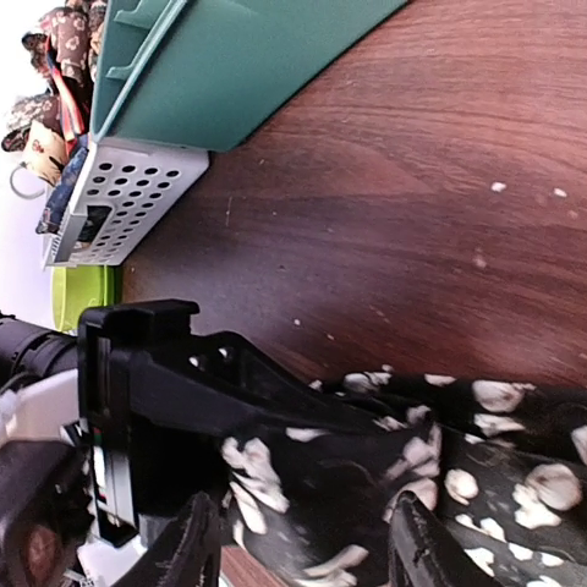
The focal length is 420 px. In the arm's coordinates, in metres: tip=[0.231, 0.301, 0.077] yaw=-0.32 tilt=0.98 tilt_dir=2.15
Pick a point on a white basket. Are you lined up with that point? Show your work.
White basket: pixel (136, 177)
Spot straight below the gripper: (428, 463)
Error right in the picture ≈ -0.170 m
Error up in the picture ≈ 0.148 m
Picture right, in the arm's axes = (cos(yaw), sin(yaw)) = (cos(-0.32), sin(-0.32)) = (0.949, -0.315)
Picture up, in the arm's axes = (-sin(yaw), cos(yaw)) = (0.315, 0.949)
Move = error right × picture right + error up × picture up = -0.170 × (0.949, -0.315) + 0.148 × (0.315, 0.949) = (-0.115, 0.194) m
Target = tip + move = (0.231, 0.301) + (-0.115, 0.194) = (0.116, 0.495) m
Distance to move = √((-0.115)² + 0.194²) = 0.226 m
Lined up (within 0.02 m)? 0.226 ≥ 0.02, so no
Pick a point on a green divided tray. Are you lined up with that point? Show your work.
Green divided tray: pixel (196, 72)
Spot straight below the gripper: (428, 463)
Error right in the picture ≈ -0.064 m
Error up in the picture ≈ 0.158 m
Picture right, in the arm's axes = (cos(yaw), sin(yaw)) = (cos(-0.32), sin(-0.32)) = (0.949, -0.315)
Picture up, in the arm's axes = (-sin(yaw), cos(yaw)) = (0.315, 0.949)
Move = error right × picture right + error up × picture up = -0.064 × (0.949, -0.315) + 0.158 × (0.315, 0.949) = (-0.011, 0.170) m
Target = tip + move = (0.231, 0.301) + (-0.011, 0.170) = (0.220, 0.471) m
Distance to move = √((-0.011)² + 0.170²) = 0.170 m
Lined up (within 0.02 m)? 0.170 ≥ 0.02, so no
